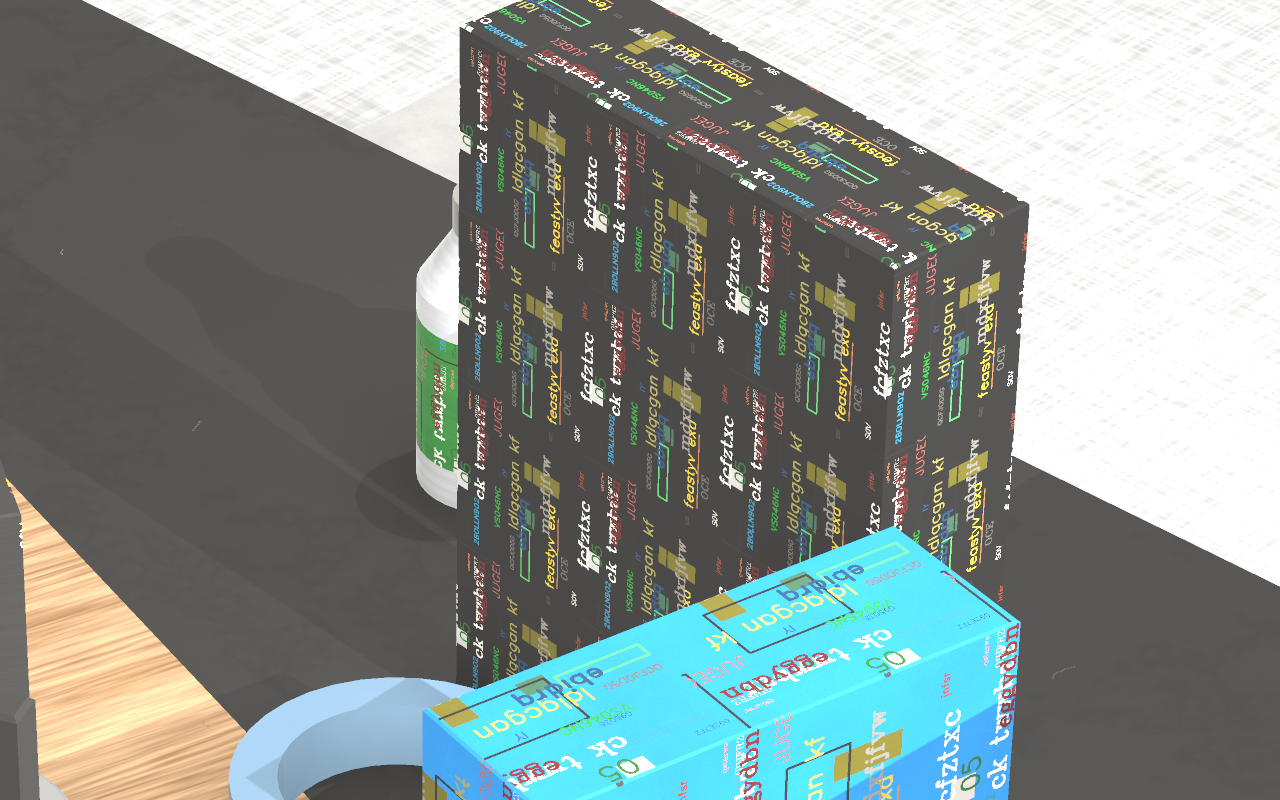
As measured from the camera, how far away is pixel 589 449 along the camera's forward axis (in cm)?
175.8

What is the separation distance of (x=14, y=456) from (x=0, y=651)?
0.265 meters

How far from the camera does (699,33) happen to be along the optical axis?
1727 millimetres

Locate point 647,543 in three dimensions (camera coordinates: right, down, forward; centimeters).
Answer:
(0.2, 4.5, 175.3)

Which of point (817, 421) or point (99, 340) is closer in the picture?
point (817, 421)

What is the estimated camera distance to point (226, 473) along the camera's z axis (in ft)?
6.512

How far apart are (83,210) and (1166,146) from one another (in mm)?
1553

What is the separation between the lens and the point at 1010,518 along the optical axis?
1.972 metres

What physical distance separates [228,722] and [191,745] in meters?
0.017

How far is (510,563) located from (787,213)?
0.725 feet

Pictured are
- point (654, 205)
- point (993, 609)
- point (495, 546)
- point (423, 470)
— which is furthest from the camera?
point (423, 470)

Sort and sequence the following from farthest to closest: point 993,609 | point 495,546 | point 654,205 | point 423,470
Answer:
1. point 423,470
2. point 495,546
3. point 654,205
4. point 993,609

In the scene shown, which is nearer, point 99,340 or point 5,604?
point 5,604

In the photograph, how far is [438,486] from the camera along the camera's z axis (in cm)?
197.0

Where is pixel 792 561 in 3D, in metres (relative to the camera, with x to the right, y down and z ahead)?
(0.046, 0.049, 1.700)

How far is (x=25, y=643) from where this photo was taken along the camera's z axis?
173.5cm

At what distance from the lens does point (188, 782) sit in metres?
1.830

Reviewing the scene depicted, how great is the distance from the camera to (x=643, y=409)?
1729 mm

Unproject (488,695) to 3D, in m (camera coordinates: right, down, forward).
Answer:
(-0.042, 0.082, 1.545)

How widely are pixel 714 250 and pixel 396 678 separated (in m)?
0.238

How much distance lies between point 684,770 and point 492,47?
0.291 meters

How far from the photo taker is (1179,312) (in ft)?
11.203
